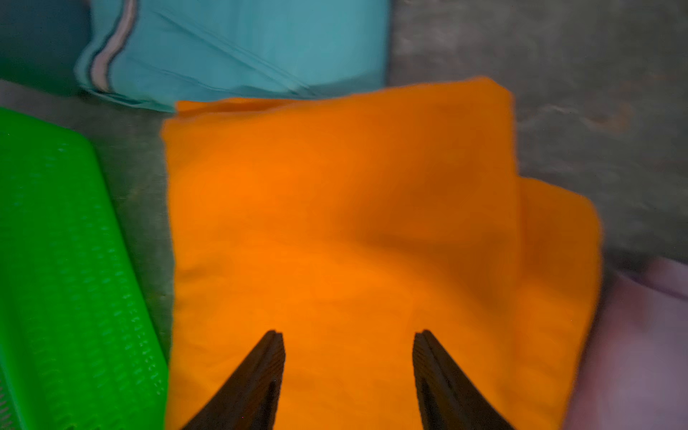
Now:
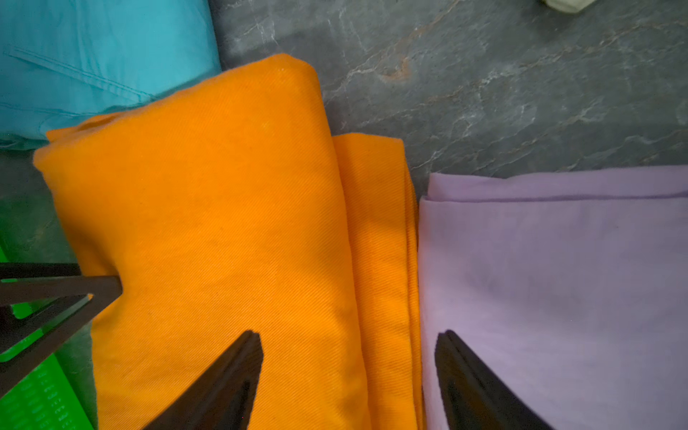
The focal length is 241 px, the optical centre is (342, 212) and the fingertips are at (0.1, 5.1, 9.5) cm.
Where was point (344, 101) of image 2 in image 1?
[529, 138]
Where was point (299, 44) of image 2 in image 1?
[484, 61]
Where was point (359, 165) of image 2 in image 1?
[538, 219]
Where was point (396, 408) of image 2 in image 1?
out of view
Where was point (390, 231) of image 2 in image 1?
[560, 301]
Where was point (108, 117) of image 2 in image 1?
[255, 101]
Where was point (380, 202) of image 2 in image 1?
[556, 266]
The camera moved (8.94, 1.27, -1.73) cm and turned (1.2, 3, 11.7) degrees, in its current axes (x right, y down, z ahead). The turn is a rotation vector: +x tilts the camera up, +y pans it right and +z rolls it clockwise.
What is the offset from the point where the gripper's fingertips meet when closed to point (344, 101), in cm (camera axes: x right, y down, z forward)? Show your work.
Match in image 1: (529, 138)
Lens distortion: small
Corrected for the turn = (529, 138) rotated by (-1.2, -3, -11.7) degrees = (491, 113)
Shift in x = 491 - 344 = 147 px
Pixels from centre = 491 - 342 = 149 px
Depth = (focal length * move right - pixels from centre * move ahead) / shift = (241 * 8.94 - 149 * (-1.73)) / 147 = (2154.54 - (-257.77)) / 147 = 2412.31 / 147 = 16.4 cm
Right of the camera ≈ 0.2 cm
Down from the camera ≈ -7.0 cm
From the fingertips = (right, down, depth) - fingertips = (0.2, -7.0, 16.4) - (0.1, 5.1, 9.5) = (0.1, -12.1, 6.9) cm
If I closed now, would that point be between the fingertips? no
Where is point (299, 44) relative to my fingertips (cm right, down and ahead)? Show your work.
Match in image 1: (484, 61)
Lens distortion: small
Corrected for the turn = (484, 61) rotated by (-1.2, -3, -11.7) degrees = (434, 48)
Shift in x = 434 - 299 = 135 px
Pixels from centre = 434 - 342 = 92 px
Depth = (focal length * move right - pixels from centre * move ahead) / shift = (241 * 8.94 - 92 * (-1.73)) / 135 = (2154.54 - (-159.16)) / 135 = 2313.7 / 135 = 17.1 cm
Right of the camera ≈ -3.1 cm
Down from the camera ≈ -11.1 cm
From the fingertips = (right, down, depth) - fingertips = (-3.1, -11.1, 17.1) - (0.1, 5.1, 9.5) = (-3.2, -16.2, 7.6) cm
If I closed now, would that point be between the fingertips? no
